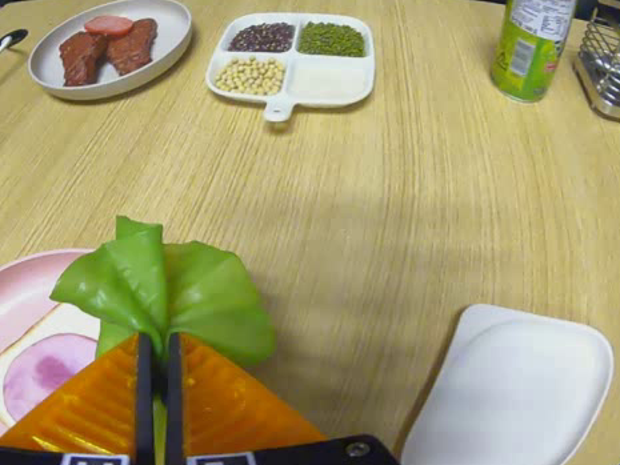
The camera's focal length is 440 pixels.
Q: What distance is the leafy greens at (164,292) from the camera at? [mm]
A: 148
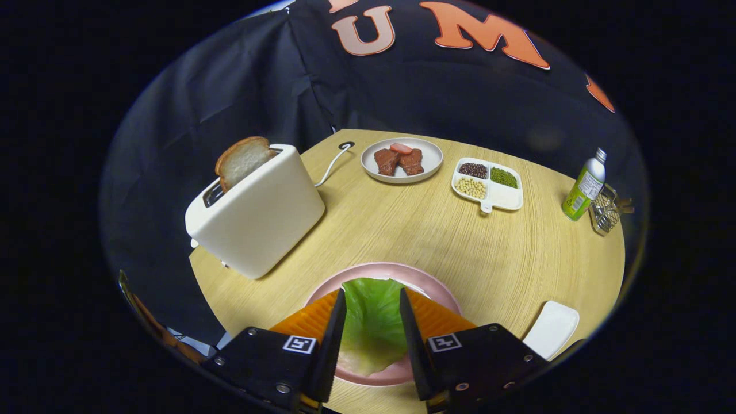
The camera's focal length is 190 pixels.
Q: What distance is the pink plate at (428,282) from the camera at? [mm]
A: 215
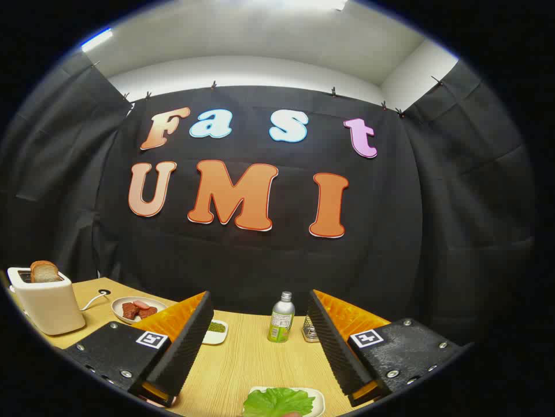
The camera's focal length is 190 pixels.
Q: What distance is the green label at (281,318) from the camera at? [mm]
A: 422
